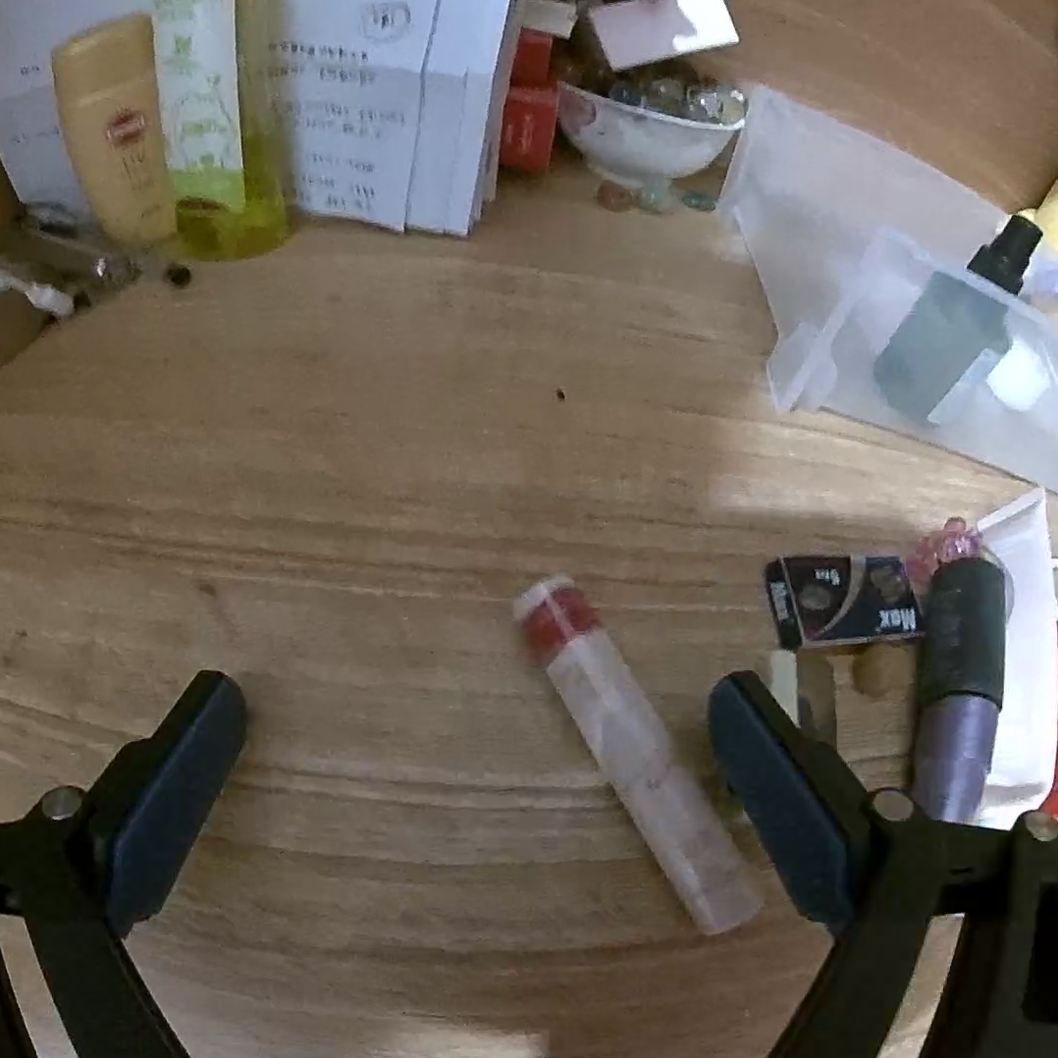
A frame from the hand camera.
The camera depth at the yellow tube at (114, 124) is 16cm.
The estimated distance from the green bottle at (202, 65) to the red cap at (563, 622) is 20cm.
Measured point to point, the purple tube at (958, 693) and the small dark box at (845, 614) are 4cm apart.
